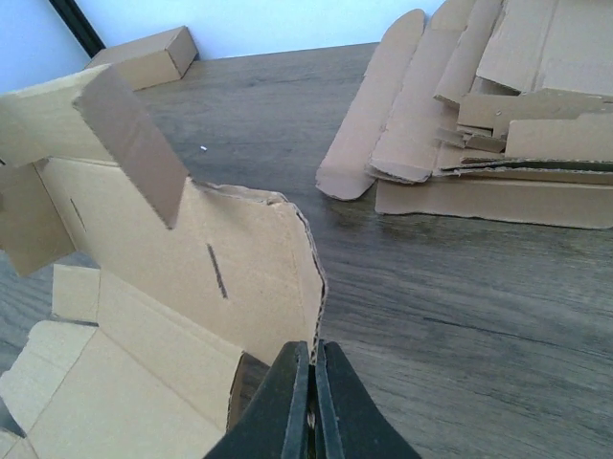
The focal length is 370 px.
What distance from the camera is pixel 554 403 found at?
0.200 metres

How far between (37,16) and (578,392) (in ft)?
3.061

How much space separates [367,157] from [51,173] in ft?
0.863

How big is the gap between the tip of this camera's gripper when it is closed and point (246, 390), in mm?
178

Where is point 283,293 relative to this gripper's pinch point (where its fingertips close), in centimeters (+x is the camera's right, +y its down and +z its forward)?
(-1.0, -0.9, 5.4)

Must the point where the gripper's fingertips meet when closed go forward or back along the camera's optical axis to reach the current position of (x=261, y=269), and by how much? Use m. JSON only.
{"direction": "forward", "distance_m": 0.057}

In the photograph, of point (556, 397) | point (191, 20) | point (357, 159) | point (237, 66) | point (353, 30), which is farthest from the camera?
point (191, 20)

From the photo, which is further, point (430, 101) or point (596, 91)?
point (430, 101)

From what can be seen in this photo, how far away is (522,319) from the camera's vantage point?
232mm

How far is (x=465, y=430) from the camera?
20.3 cm

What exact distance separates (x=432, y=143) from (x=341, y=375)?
1.016 feet

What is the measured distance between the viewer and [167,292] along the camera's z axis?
239 millimetres

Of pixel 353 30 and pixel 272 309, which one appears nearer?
pixel 272 309

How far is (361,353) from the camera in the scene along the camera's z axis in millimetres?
248

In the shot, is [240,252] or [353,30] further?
[353,30]

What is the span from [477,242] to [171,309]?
223 mm

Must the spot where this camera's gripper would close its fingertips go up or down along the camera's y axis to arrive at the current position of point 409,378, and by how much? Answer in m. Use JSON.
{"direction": "down", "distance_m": 0.057}

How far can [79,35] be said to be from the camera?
2.425ft

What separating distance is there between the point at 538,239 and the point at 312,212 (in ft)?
0.589

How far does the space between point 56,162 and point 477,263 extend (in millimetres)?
294

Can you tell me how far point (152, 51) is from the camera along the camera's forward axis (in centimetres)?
61.8

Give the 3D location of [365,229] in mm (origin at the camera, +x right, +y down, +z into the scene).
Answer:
(51, 0, 315)

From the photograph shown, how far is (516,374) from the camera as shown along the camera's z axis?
0.214m

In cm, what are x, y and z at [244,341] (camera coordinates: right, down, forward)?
(-3.2, 6.0, 19.9)

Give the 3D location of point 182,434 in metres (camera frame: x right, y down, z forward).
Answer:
(-0.072, 0.121, 0.219)

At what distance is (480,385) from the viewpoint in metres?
0.215

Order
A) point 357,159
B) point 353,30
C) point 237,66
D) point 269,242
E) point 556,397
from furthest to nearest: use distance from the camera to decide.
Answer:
1. point 237,66
2. point 353,30
3. point 357,159
4. point 556,397
5. point 269,242
